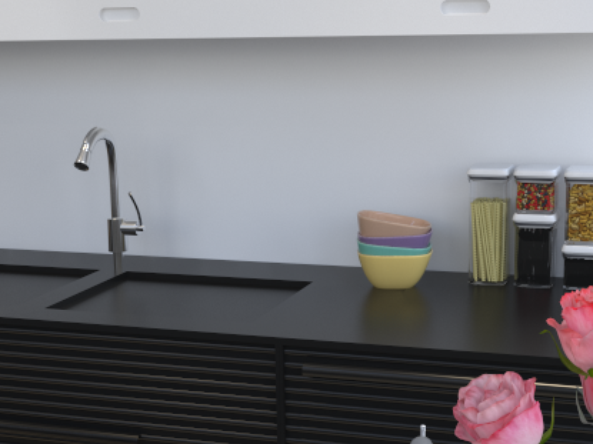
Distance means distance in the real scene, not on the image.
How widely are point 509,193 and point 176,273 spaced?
965 mm

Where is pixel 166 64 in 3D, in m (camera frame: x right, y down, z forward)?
(-0.39, -0.46, 3.77)

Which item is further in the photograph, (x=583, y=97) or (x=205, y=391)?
(x=583, y=97)

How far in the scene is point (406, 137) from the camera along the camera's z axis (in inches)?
141

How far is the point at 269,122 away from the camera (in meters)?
3.70

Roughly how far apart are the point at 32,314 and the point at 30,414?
26 centimetres

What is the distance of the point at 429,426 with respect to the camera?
111 inches

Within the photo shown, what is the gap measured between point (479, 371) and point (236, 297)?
839mm

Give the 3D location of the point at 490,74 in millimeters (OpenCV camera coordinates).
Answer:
(524, -396, 3465)

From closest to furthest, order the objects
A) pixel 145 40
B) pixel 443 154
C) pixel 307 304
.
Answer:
pixel 307 304 → pixel 443 154 → pixel 145 40

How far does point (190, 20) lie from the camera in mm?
3355

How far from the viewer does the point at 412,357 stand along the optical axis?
2820 millimetres

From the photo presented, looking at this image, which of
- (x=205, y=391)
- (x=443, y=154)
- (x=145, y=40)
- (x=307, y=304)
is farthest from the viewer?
(x=145, y=40)

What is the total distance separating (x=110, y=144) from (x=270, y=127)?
1.53ft

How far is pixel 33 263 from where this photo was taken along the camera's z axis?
3805mm

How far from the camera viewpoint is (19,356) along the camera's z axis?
10.3ft

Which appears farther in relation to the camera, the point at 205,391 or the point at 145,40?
the point at 145,40

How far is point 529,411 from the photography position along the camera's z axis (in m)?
0.77

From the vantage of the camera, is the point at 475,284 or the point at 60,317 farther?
the point at 475,284

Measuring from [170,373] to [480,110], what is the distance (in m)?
1.14

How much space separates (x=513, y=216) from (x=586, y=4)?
598 mm

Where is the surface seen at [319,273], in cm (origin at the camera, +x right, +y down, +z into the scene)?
(6, 15, 359)

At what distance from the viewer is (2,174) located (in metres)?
4.02
